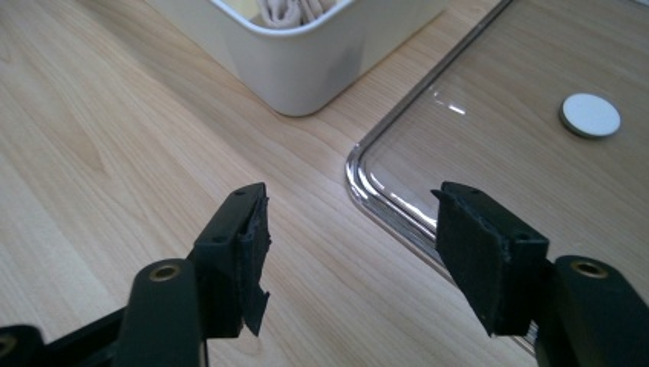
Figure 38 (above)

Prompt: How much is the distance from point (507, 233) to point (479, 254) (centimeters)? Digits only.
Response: 0.9

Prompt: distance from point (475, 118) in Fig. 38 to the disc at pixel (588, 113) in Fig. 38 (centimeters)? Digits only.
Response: 7.4

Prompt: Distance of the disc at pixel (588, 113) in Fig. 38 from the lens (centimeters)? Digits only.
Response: 22.1

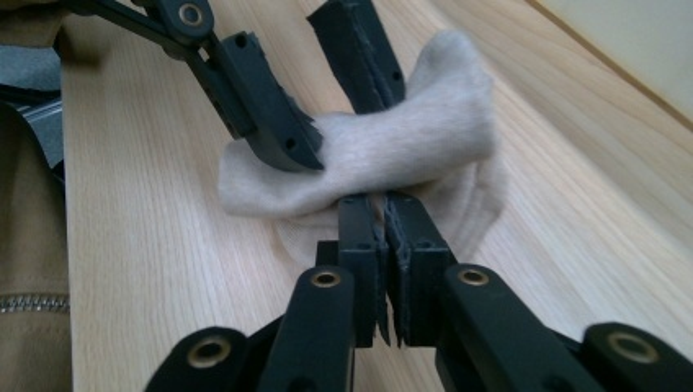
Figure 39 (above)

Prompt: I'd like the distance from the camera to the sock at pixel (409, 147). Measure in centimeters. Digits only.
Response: 8.0

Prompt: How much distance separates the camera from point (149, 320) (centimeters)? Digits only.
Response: 12.1

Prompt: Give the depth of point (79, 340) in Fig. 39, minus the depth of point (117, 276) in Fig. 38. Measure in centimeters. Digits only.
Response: -6.5

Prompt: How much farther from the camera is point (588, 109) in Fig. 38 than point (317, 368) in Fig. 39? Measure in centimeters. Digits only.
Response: 17.8

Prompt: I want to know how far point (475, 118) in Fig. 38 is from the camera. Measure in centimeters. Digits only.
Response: 22.8

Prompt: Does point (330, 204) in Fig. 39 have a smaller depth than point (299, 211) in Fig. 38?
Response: yes

